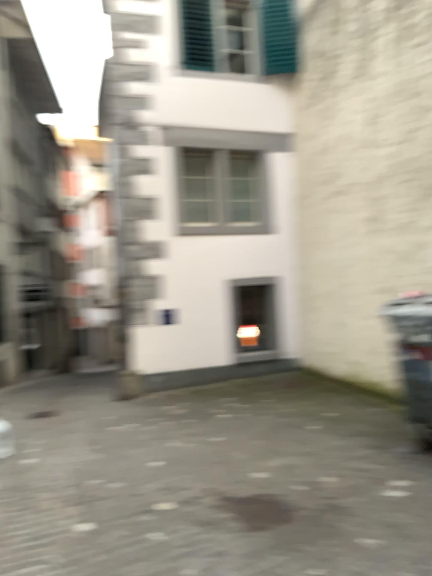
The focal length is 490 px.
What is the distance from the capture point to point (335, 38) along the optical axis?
234 cm

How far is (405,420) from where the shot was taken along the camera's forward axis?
4582 mm

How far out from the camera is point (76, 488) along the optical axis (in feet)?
13.5

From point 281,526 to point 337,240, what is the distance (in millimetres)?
2035

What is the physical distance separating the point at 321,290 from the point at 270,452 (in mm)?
2698

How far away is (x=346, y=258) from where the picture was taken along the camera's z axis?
1.85 m

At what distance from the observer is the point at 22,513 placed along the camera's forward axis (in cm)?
378

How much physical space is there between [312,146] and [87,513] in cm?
301

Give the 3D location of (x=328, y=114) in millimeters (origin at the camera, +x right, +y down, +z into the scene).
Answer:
(502, -772, 2191)

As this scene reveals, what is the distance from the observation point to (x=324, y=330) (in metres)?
2.17

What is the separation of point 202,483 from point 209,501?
35 cm

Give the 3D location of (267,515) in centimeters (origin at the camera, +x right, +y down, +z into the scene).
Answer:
(34, 152, 323)

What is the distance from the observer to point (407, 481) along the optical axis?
3490 mm

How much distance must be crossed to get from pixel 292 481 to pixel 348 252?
252cm

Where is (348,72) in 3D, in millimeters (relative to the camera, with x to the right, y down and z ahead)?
(531, -862, 1958)

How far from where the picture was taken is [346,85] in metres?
1.94

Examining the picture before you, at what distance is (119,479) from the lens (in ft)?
13.8
